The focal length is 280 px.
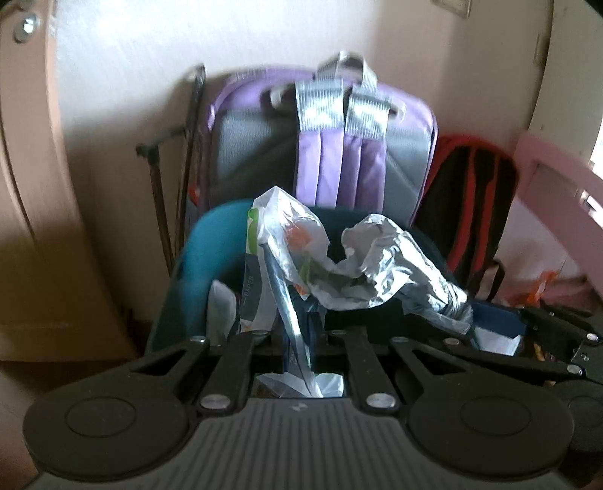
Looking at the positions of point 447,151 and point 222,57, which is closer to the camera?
point 222,57

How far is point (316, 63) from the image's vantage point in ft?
1.306

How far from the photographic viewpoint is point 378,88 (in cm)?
25.9

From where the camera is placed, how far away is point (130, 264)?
0.630 m

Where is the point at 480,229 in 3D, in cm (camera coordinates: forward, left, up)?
(50.2, -37.8, 4.7)

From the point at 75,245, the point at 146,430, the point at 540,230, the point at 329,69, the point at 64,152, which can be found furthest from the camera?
the point at 540,230

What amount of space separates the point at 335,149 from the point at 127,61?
413mm

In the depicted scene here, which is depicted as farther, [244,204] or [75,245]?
[75,245]

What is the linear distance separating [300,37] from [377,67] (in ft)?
0.467

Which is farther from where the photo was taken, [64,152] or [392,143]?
[64,152]

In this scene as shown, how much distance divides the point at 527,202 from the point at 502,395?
0.656 m

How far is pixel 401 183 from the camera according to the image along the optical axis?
0.343 m

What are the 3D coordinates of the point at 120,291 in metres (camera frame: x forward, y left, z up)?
(0.683, 0.501, -0.112)

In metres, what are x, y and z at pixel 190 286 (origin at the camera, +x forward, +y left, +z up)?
(0.217, 0.087, -0.028)

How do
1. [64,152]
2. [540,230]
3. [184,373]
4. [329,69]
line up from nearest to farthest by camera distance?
[184,373] < [329,69] < [64,152] < [540,230]

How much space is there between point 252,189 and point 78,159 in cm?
44.5

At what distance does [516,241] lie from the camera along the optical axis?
706 millimetres

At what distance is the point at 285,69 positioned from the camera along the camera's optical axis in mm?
249

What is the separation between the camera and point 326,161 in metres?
0.285

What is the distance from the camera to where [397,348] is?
86 mm

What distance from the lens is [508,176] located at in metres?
0.471

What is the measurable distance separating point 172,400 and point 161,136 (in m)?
0.452

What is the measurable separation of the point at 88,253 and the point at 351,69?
597mm
